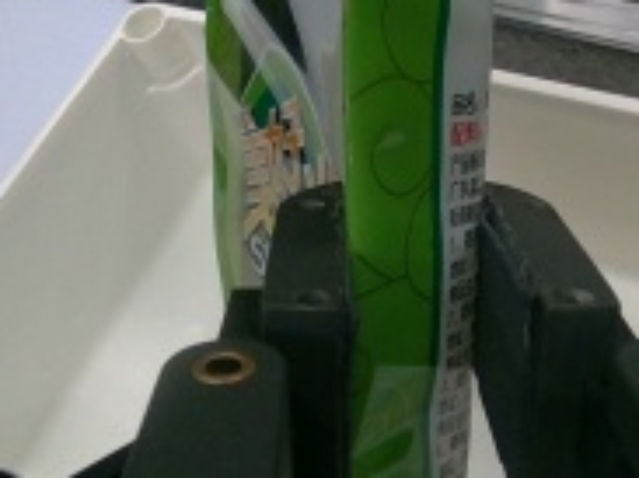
please estimate depth for pixel x=455, y=256
A) 0.81 m B) 0.09 m C) 0.38 m D) 0.18 m
B
please estimate depth for the green snack pouch near x=378, y=71
A) 0.04 m B) 0.08 m C) 0.28 m D) 0.15 m
B
please estimate depth for pixel x=434, y=294
A) 0.04 m B) 0.09 m C) 0.18 m
B
please estimate depth for pixel x=532, y=88
A) 0.21 m B) 0.10 m C) 0.05 m D) 0.02 m
A
please estimate depth for pixel x=364, y=57
A) 0.33 m B) 0.04 m C) 0.16 m D) 0.08 m
D
please estimate depth for pixel x=263, y=402
A) 0.07 m B) 0.04 m C) 0.02 m
A
